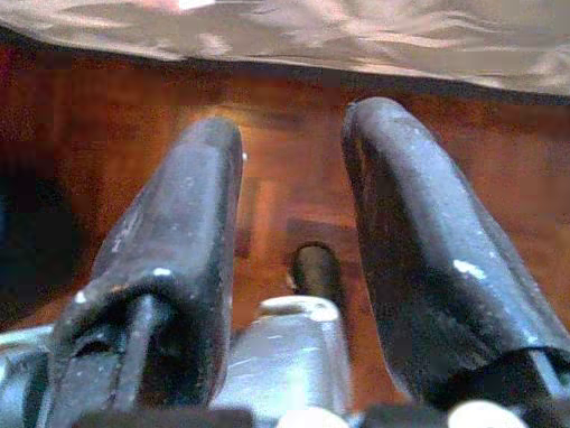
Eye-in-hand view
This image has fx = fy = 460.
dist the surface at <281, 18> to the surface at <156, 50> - 0.174 metres
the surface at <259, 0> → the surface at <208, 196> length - 0.300 metres
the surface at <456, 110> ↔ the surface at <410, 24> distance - 0.382 metres
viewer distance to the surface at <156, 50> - 0.456 metres
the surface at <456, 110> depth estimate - 0.677 metres
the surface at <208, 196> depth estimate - 0.065 metres
